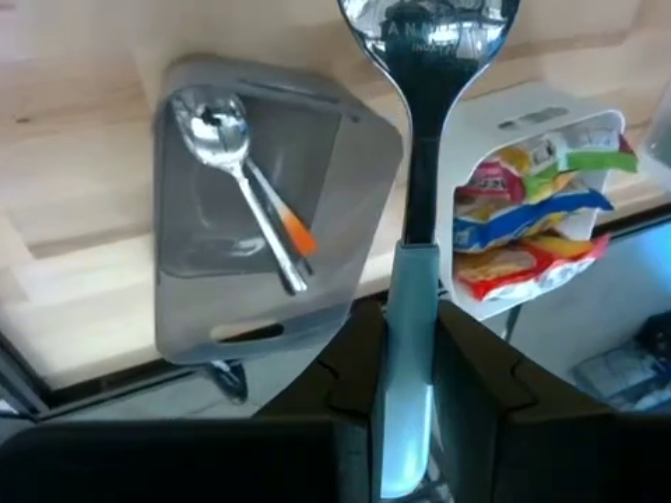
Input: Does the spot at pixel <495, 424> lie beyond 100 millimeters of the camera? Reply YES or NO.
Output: NO
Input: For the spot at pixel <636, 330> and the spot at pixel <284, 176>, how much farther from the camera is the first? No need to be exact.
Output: roughly 2737 millimeters
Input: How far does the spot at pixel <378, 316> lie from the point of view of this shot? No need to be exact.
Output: roughly 93 millimeters
